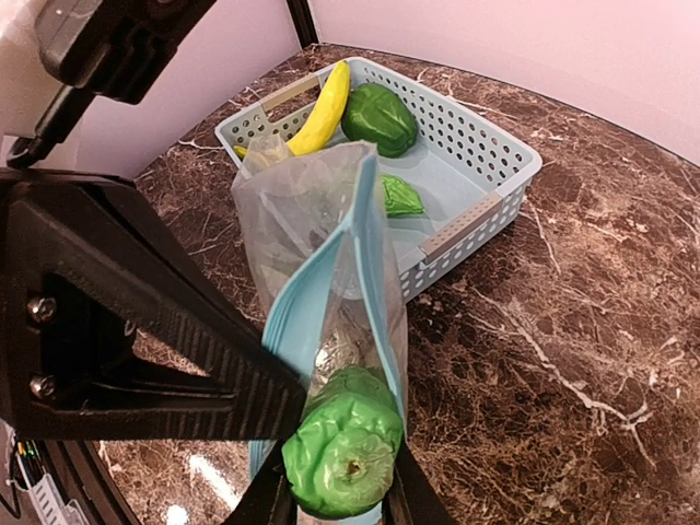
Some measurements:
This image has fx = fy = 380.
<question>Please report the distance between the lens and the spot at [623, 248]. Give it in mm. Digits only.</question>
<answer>301</answer>
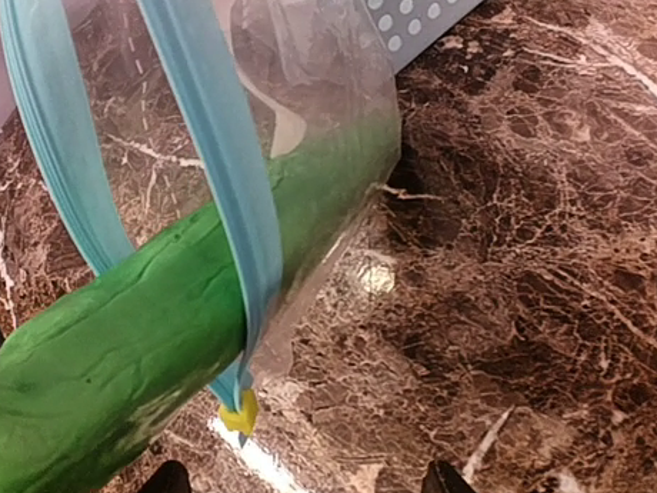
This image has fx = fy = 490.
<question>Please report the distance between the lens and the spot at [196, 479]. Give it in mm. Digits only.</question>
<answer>209</answer>
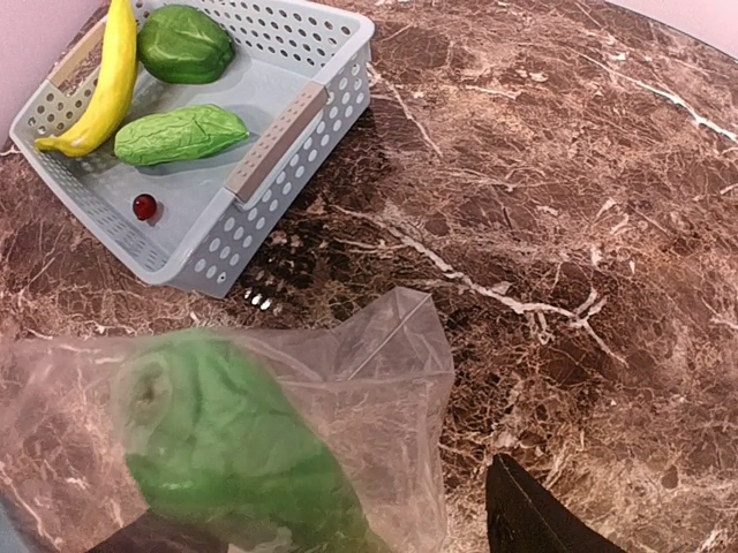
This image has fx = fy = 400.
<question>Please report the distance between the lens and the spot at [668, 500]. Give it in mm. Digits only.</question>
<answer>183</answer>
